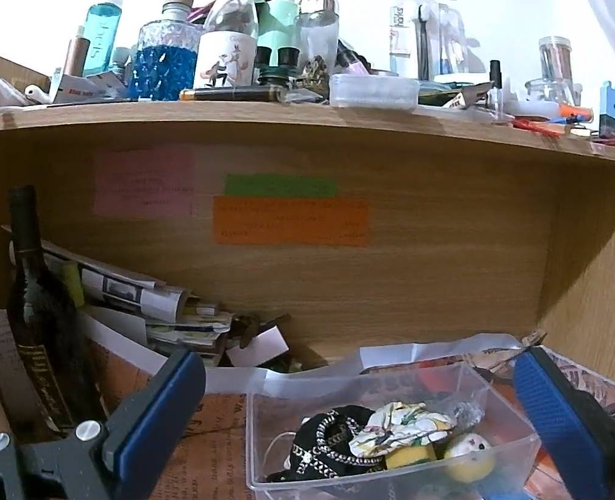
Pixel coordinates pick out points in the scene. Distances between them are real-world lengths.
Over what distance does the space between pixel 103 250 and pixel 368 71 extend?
1.368 feet

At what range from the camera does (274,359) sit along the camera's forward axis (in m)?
0.455

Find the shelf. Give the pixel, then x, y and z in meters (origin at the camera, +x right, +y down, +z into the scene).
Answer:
(300, 121), at (-0.007, -0.092, 0.257)

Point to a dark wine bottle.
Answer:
(35, 314)

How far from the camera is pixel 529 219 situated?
51.8cm

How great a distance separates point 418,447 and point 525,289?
15.94 inches

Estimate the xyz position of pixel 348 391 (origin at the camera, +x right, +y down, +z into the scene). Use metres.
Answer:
(0.043, 0.163, 0.405)

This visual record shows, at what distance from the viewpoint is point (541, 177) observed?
0.504 metres

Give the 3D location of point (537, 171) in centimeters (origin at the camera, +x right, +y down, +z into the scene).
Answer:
(36.1, -12.7, 50.1)

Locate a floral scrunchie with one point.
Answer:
(407, 425)

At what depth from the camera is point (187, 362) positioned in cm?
10.0

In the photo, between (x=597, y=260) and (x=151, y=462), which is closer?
(x=151, y=462)

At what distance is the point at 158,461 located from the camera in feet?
0.245

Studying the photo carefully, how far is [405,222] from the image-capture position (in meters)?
0.504

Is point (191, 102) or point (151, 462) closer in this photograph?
point (151, 462)

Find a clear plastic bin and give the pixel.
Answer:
(300, 496)

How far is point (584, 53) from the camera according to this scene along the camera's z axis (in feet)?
1.426

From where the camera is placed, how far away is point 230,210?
47.9cm

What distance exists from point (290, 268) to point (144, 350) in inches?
9.27

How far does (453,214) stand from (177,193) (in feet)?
1.262

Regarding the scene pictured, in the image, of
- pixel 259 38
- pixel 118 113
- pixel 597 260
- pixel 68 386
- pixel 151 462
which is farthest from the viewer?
pixel 597 260
